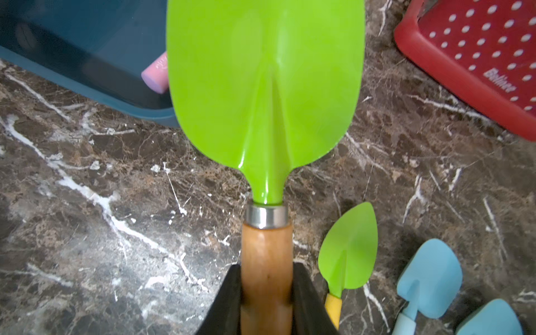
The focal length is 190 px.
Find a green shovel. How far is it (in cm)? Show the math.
Location: (349, 249)
Opposite edges: (320, 248), (370, 275)
Size in the image = √((370 − 320)² + (275 − 248)²) = 57 px
Real size ≈ 7.1 cm
Depth = focal length × real size / size in the image = 190 × 7.1 / 57 = 23.7 cm
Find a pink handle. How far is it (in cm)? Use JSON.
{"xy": [155, 73], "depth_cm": 19.3}
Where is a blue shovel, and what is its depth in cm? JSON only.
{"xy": [428, 285], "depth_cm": 23.5}
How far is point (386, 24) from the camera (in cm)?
29.9
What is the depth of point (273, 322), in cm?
7.0
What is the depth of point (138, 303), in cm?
19.9
